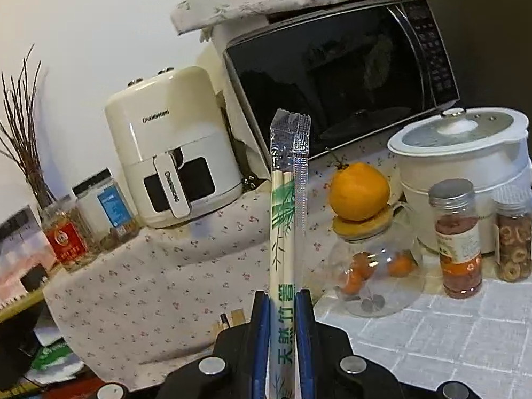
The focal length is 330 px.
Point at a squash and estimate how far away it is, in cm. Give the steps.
Position in the image: (358, 194)
Endpoints: (329, 192), (389, 192)
Apparent span = 389 − 329 = 60 px
True span ≈ 7.6 cm
Depth = focal length × true span / apparent span = 330 × 7.6 / 60 = 41.8 cm
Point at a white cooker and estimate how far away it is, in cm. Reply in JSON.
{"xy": [480, 146], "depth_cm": 34.8}
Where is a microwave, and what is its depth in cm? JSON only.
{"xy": [364, 67], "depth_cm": 54.8}
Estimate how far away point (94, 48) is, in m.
0.685
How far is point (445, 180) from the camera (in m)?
0.368
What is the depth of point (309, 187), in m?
0.632
